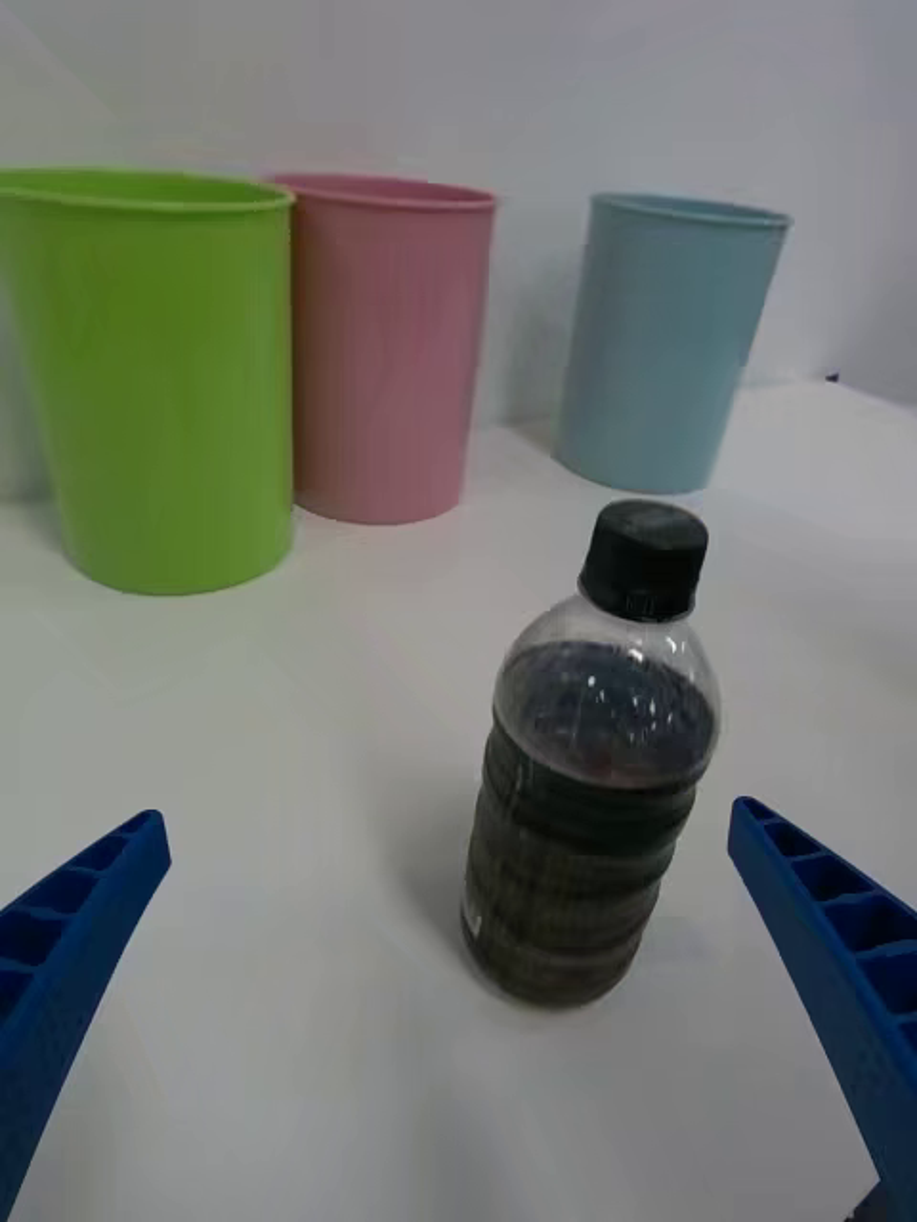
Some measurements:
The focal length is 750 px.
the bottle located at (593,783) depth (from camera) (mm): 205
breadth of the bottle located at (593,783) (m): 0.064
